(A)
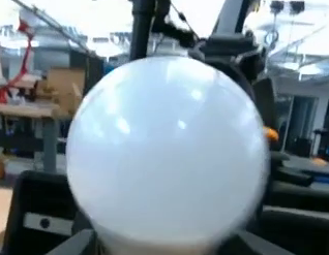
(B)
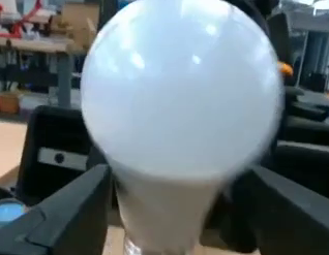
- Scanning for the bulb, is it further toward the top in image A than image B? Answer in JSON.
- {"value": "no"}
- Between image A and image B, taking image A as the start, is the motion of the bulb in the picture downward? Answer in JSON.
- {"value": "no"}
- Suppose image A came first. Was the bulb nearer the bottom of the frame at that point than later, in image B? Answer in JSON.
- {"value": "yes"}
